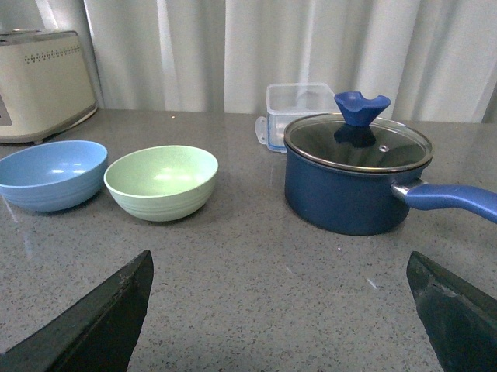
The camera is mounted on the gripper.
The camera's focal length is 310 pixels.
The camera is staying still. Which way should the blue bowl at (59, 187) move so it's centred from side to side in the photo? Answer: Right.
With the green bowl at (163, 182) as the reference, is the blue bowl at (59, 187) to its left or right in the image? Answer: Left.
